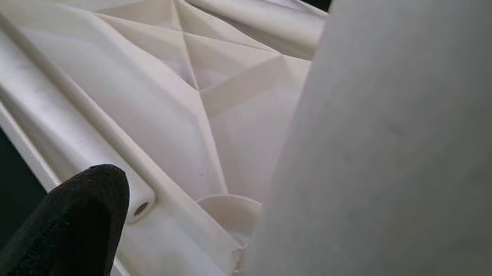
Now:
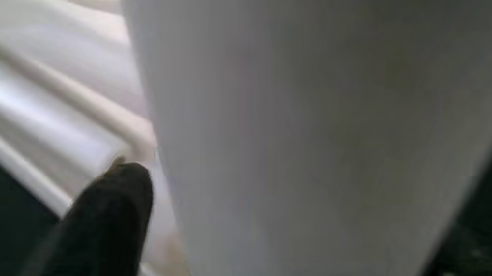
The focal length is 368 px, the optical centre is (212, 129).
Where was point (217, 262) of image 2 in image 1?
out of view
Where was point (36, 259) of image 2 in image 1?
on the gripper
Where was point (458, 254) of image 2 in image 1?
out of view
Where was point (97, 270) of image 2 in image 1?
on the gripper
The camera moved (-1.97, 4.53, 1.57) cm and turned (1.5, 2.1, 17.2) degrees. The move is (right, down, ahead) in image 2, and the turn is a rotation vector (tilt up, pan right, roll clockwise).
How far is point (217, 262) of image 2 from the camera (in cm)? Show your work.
Same point in image 1: out of view, so can't triangulate
Estimated depth ≈ 6.5 cm
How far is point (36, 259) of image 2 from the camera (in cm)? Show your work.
Same point in image 1: it moves with the camera, so can't triangulate
Estimated depth ≈ 6.0 cm
